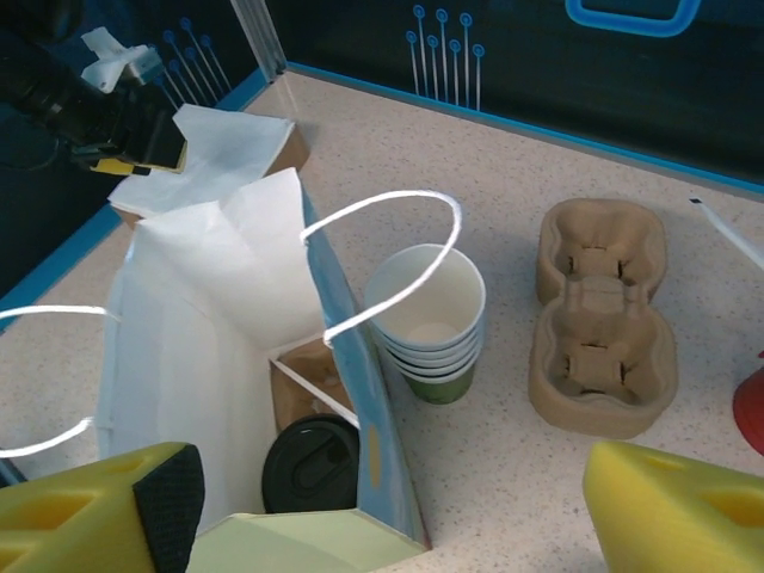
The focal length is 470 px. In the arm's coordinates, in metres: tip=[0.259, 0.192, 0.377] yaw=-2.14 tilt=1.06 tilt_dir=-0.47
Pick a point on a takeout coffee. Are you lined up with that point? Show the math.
Takeout coffee: pixel (312, 463)
Going straight down, the gripper lands at: (462, 570)
Error right in the picture ≈ -0.093 m
Error up in the picture ≈ 0.059 m
Picture right, in the arm's axes = (cos(yaw), sin(yaw)) = (cos(-2.14), sin(-2.14)) = (-0.539, -0.842)
Picture up, in the arm's axes = (-sin(yaw), cos(yaw)) = (0.842, -0.539)
Move = error right × picture right + error up × picture up = -0.093 × (-0.539, -0.842) + 0.059 × (0.842, -0.539) = (0.100, 0.047) m
Target = tip + move = (0.259, 0.192) + (0.100, 0.047) = (0.359, 0.239) m
Distance to move = √(0.100² + 0.047²) = 0.110 m
Lined up (within 0.02 m)? 0.110 ≥ 0.02, so no
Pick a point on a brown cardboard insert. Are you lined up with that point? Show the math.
Brown cardboard insert: pixel (290, 404)
Going straight down, the gripper lands at: (462, 570)
Error right in the picture ≈ -0.153 m
Error up in the picture ≈ 0.141 m
Picture right, in the arm's axes = (cos(yaw), sin(yaw)) = (cos(-2.14), sin(-2.14)) = (-0.539, -0.842)
Picture up, in the arm's axes = (-sin(yaw), cos(yaw)) = (0.842, -0.539)
Move = error right × picture right + error up × picture up = -0.153 × (-0.539, -0.842) + 0.141 × (0.842, -0.539) = (0.201, 0.053) m
Target = tip + move = (0.259, 0.192) + (0.201, 0.053) = (0.460, 0.245) m
Distance to move = √(0.201² + 0.053²) = 0.208 m
Lined up (within 0.02 m)? 0.208 ≥ 0.02, so no
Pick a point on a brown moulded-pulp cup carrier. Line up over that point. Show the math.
Brown moulded-pulp cup carrier: pixel (603, 315)
Going straight down, the gripper lands at: (462, 570)
Error right in the picture ≈ 0.138 m
Error up in the picture ≈ 0.178 m
Picture right, in the arm's axes = (cos(yaw), sin(yaw)) = (cos(-2.14), sin(-2.14)) = (-0.539, -0.842)
Picture up, in the arm's axes = (-sin(yaw), cos(yaw)) = (0.842, -0.539)
Move = error right × picture right + error up × picture up = 0.138 × (-0.539, -0.842) + 0.178 × (0.842, -0.539) = (0.075, -0.212) m
Target = tip + move = (0.259, 0.192) + (0.075, -0.212) = (0.334, -0.020) m
Distance to move = √(0.075² + (-0.212)²) = 0.225 m
Already lined up (within 0.02 m)? 0.225 ≥ 0.02, so no
